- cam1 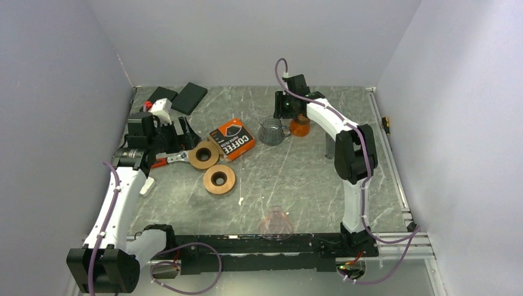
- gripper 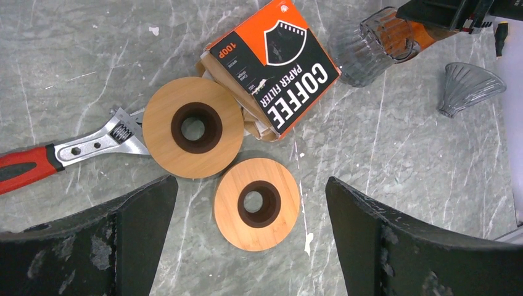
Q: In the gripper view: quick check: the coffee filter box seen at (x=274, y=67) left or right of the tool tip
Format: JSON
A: {"value": "right"}
